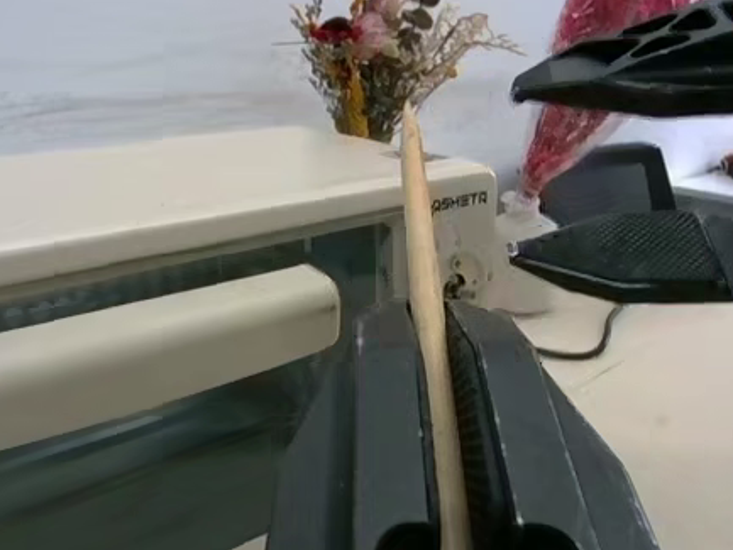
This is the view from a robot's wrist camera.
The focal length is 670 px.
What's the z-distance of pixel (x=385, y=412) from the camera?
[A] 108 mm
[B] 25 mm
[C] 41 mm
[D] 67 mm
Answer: [D] 67 mm
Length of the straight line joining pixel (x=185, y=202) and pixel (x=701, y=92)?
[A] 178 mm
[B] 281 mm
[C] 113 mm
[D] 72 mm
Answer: [A] 178 mm
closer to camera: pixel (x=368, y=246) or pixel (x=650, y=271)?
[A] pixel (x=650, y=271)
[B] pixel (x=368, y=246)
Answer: [A] pixel (x=650, y=271)
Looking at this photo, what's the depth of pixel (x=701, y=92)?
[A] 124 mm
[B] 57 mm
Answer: [A] 124 mm
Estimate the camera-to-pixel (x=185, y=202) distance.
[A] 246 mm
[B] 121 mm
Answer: [A] 246 mm
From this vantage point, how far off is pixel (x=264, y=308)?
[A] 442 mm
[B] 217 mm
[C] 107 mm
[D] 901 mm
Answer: [B] 217 mm
